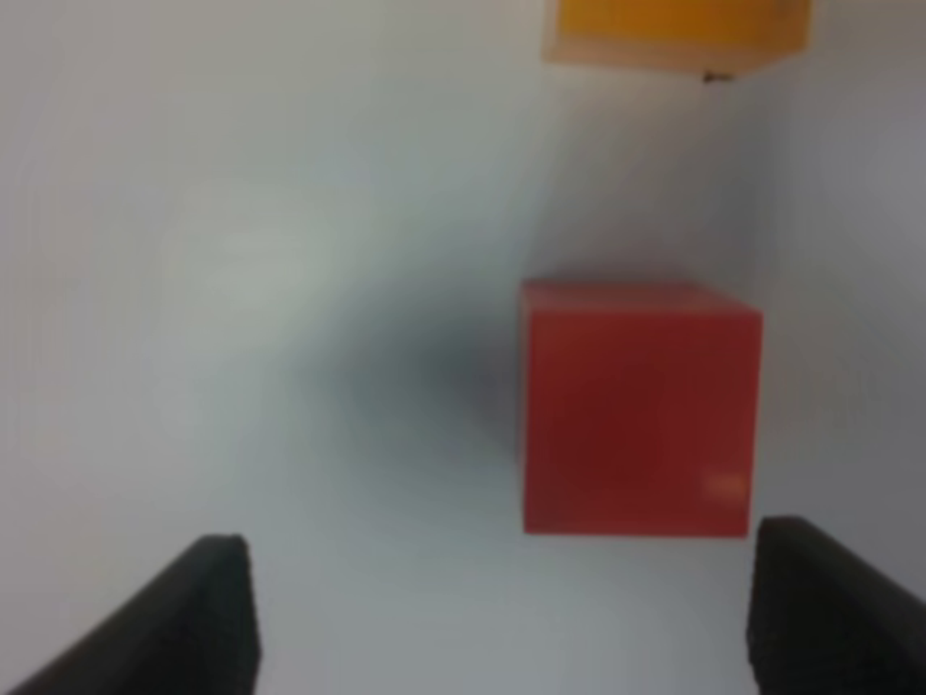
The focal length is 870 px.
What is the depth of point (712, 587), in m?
0.187
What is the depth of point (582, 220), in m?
0.179
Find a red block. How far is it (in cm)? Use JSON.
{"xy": [640, 410], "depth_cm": 14.2}
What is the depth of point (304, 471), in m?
0.185
